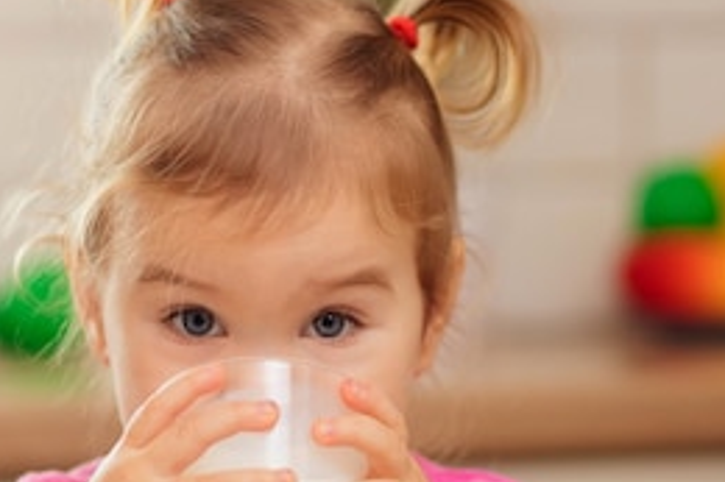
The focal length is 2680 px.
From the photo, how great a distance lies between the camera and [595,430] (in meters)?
2.05

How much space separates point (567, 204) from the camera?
269 centimetres

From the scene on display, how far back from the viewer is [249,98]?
1.27 metres

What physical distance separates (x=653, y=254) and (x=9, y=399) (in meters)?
0.82

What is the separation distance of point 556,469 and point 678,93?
0.76m

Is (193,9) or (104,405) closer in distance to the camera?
(193,9)

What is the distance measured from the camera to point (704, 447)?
2078mm

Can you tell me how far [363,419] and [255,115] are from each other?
32 centimetres

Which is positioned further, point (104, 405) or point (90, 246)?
point (104, 405)

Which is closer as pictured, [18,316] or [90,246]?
[90,246]

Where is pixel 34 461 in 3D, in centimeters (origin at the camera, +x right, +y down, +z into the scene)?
(-24, 16, 196)

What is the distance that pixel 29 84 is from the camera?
2.55 meters

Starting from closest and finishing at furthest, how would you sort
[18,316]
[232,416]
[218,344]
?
[232,416]
[218,344]
[18,316]

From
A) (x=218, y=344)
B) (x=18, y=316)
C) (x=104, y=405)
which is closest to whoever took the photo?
(x=218, y=344)

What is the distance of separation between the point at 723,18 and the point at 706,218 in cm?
26

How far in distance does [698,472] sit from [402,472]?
1.09 metres

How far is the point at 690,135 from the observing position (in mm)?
2728

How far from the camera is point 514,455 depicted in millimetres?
2046

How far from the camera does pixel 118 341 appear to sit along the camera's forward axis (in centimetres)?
124

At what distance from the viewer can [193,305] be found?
1203 mm

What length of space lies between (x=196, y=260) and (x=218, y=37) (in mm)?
149

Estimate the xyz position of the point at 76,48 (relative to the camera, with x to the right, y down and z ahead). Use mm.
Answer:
(-273, -184, 2573)

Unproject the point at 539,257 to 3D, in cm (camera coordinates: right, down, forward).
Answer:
(18, 2, 268)
